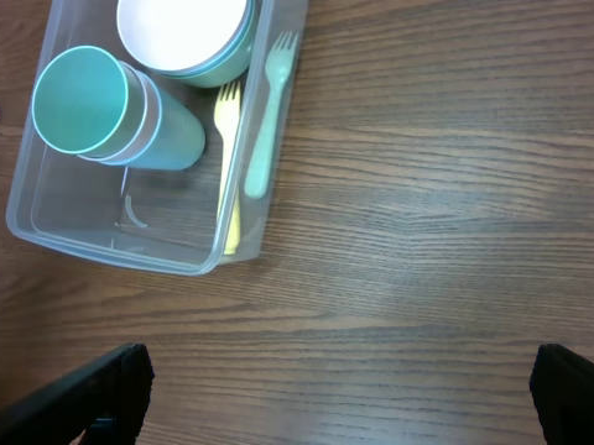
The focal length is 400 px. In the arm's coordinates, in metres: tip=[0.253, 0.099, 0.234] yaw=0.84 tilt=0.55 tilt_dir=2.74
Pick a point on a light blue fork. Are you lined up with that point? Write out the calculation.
Light blue fork: pixel (282, 51)
Spot straight below the gripper: (395, 289)
Offset right in the image ≈ -0.084 m
Offset up in the image ≈ 0.189 m
Image right, in the arm's axes = (cos(yaw), sin(yaw)) = (cos(0.84), sin(0.84)) = (0.667, 0.745)
Image up, in the arm's axes = (-sin(yaw), cos(yaw)) = (-0.745, 0.667)
Move = offset right × image right + offset up × image up = -0.084 × (0.667, 0.745) + 0.189 × (-0.745, 0.667) = (-0.197, 0.063) m
New position = tip + move = (0.253, 0.099) + (-0.197, 0.063) = (0.056, 0.162) m
Distance to move = √((-0.197)² + 0.063²) = 0.207 m
Lined up (within 0.02 m)? 0.207 ≥ 0.02, so no
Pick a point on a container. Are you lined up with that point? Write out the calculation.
Container: pixel (139, 220)
Spot straight below the gripper: (395, 289)
Offset right in the image ≈ -0.250 m
Offset up in the image ≈ 0.062 m
Image right, in the arm's axes = (cos(yaw), sin(yaw)) = (cos(0.84), sin(0.84)) = (0.667, 0.745)
Image up, in the arm's axes = (-sin(yaw), cos(yaw)) = (-0.745, 0.667)
Move = offset right × image right + offset up × image up = -0.250 × (0.667, 0.745) + 0.062 × (-0.745, 0.667) = (-0.213, -0.145) m
New position = tip + move = (0.253, 0.099) + (-0.213, -0.145) = (0.040, -0.046) m
Distance to move = √((-0.213)² + (-0.145)²) = 0.258 m
Lined up (within 0.02 m)? 0.258 ≥ 0.02, so no
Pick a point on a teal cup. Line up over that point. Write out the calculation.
Teal cup: pixel (87, 98)
Spot straight below the gripper: (395, 289)
Offset right in the image ≈ -0.228 m
Offset up in the image ≈ 0.148 m
Image right, in the arm's axes = (cos(yaw), sin(yaw)) = (cos(0.84), sin(0.84)) = (0.667, 0.745)
Image up, in the arm's axes = (-sin(yaw), cos(yaw)) = (-0.745, 0.667)
Move = offset right × image right + offset up × image up = -0.228 × (0.667, 0.745) + 0.148 × (-0.745, 0.667) = (-0.262, -0.071) m
New position = tip + move = (0.253, 0.099) + (-0.262, -0.071) = (-0.009, 0.028) m
Distance to move = √((-0.262)² + (-0.071)²) = 0.271 m
Already lined up (within 0.02 m)? 0.271 ≥ 0.02, so no
